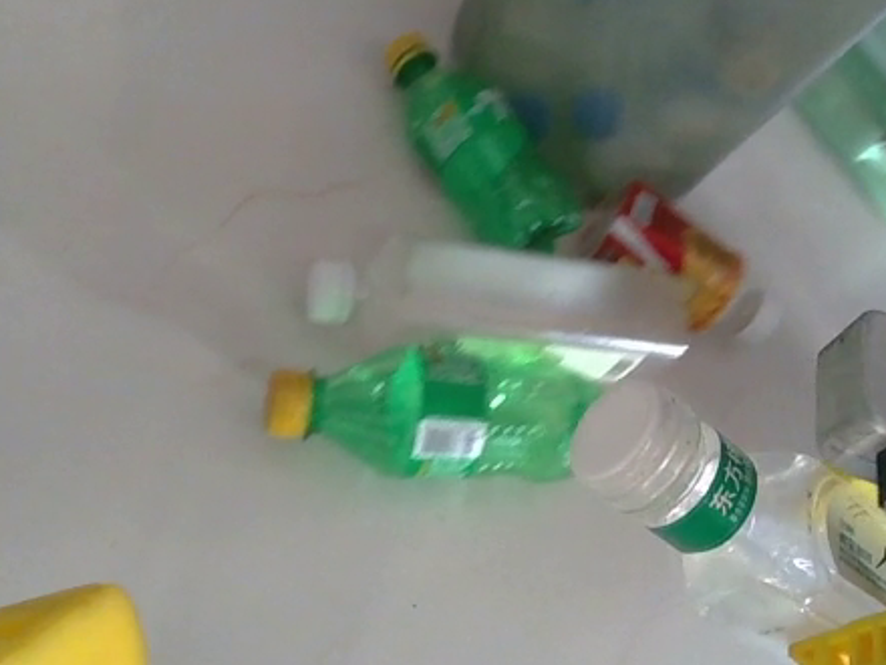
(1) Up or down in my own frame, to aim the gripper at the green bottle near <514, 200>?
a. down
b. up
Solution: a. down
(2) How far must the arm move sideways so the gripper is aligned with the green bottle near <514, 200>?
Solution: Left by 0.9 centimetres.
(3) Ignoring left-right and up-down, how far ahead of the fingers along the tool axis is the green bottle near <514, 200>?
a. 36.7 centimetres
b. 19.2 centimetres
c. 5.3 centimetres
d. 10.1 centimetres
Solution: a. 36.7 centimetres
